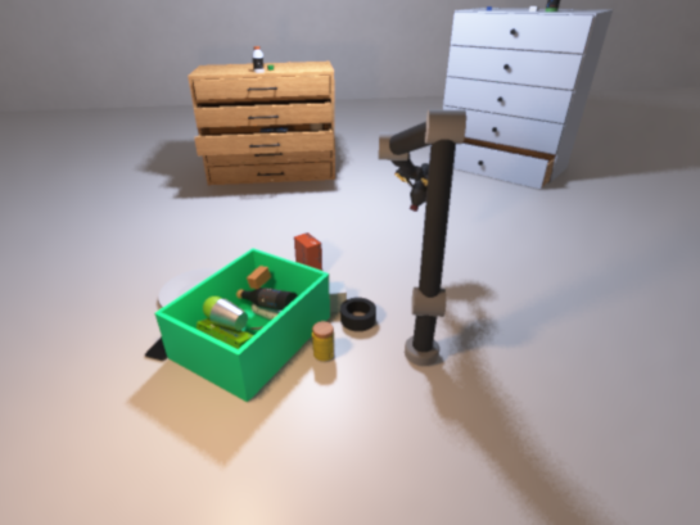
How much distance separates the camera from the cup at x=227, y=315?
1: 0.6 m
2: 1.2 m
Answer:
2: 1.2 m
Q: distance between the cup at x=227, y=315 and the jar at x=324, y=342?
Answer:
0.3 m
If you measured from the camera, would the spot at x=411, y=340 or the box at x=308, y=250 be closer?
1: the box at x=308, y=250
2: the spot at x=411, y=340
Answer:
2: the spot at x=411, y=340
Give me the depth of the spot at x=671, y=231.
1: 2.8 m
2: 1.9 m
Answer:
2: 1.9 m
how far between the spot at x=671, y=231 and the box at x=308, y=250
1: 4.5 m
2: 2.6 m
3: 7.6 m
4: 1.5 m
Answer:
4: 1.5 m
